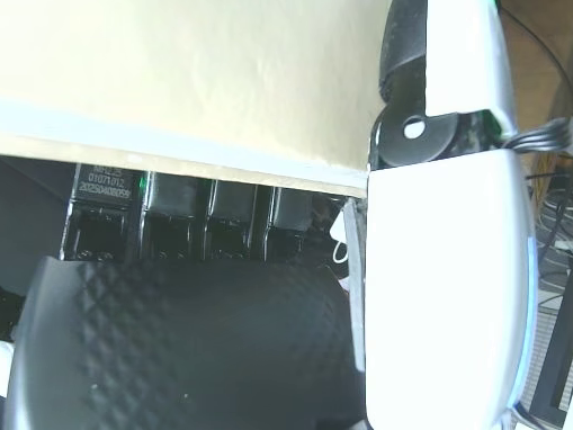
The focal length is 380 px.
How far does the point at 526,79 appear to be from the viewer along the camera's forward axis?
55.9cm

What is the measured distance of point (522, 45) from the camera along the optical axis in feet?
1.916

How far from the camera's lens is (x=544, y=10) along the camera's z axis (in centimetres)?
60.5

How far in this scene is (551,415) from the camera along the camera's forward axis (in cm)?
63.1
